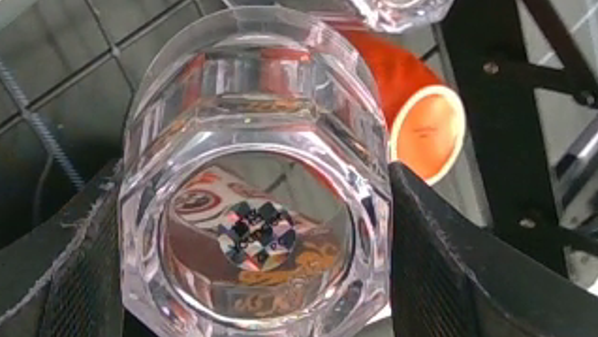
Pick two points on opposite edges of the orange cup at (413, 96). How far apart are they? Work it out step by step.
Real size ~ 5.3 cm
Edges: (394, 43), (443, 177)
Size in the image = sqrt((443 - 394)**2 + (177 - 43)**2) = 143 px
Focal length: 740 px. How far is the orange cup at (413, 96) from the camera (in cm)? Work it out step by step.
Distance = focal length * real size / size in the image = 740 * 5.3 / 143 = 27.4 cm
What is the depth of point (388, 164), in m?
0.138
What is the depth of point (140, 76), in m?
0.278
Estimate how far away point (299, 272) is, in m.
0.131
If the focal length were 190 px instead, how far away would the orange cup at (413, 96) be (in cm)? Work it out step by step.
Distance = focal length * real size / size in the image = 190 * 5.3 / 143 = 7.0 cm
